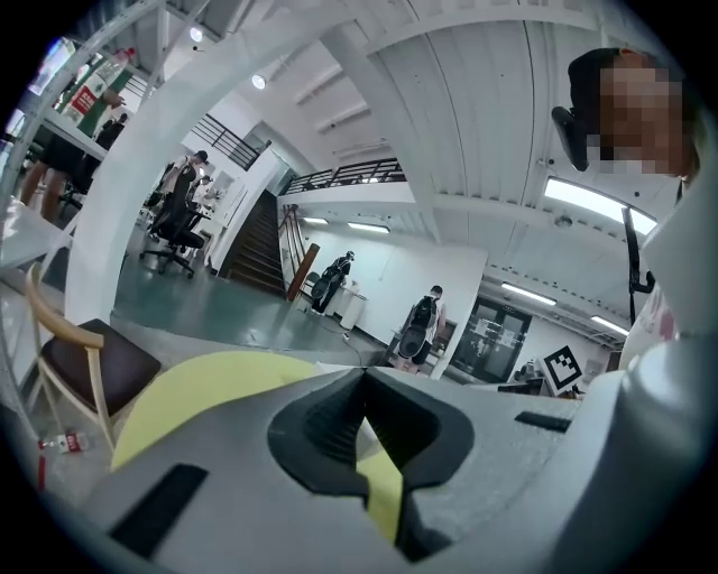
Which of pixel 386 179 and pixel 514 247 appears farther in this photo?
pixel 386 179

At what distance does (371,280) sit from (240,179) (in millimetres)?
4583

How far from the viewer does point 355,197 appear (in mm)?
3228

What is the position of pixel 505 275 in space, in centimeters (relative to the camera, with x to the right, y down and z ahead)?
(323.2, -19.8, 313.0)

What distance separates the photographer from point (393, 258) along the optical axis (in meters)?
3.860

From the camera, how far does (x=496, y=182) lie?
5.042ft

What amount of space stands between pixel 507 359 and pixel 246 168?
10514mm

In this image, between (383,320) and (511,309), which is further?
(511,309)

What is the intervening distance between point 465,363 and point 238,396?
5.937m

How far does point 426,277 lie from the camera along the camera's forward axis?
3.330m

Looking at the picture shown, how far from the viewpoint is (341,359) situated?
6.667 ft

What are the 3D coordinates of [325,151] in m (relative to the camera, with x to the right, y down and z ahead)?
(-1.618, -6.094, 6.562)

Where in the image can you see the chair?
(95, 359)

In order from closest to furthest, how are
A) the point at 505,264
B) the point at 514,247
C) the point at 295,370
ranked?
1. the point at 295,370
2. the point at 514,247
3. the point at 505,264

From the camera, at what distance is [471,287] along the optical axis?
9.327 feet

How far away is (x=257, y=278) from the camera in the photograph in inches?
118.69

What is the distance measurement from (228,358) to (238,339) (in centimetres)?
106.6

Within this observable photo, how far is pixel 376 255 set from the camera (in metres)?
4.124

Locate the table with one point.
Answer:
(212,386)
